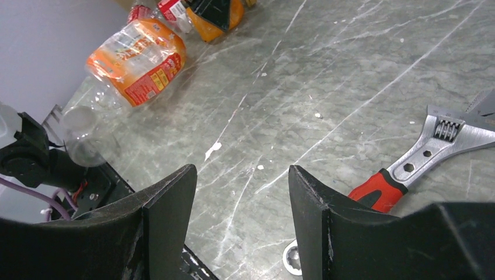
The red-handled wrench @ column 420, row 161 within 400 millimeters of the fingers' ends? (Y/N)
Y
